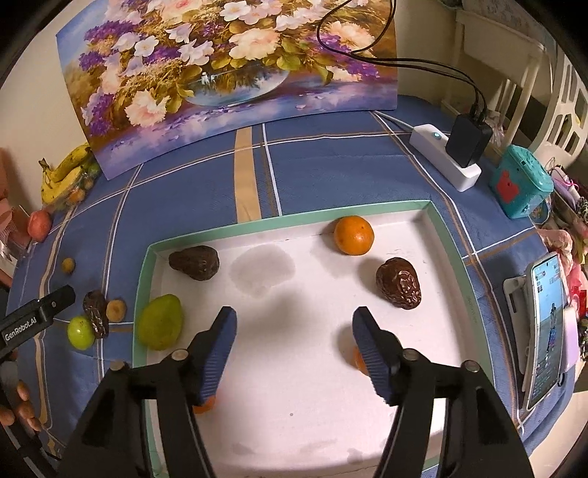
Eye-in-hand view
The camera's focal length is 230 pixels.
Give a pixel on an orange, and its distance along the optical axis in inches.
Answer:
column 353, row 235, 7 inches
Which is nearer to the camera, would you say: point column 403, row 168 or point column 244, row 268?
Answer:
point column 244, row 268
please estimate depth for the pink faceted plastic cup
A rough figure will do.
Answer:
not in this picture
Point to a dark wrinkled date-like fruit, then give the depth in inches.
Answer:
column 399, row 282, 6 inches
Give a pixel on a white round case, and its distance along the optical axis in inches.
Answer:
no white round case in view
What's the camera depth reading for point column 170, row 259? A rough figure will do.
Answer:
roughly 8 inches
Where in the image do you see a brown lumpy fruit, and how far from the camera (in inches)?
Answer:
column 193, row 262, 7 inches
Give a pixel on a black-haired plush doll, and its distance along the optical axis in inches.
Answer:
not found
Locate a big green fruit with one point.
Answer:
column 160, row 326
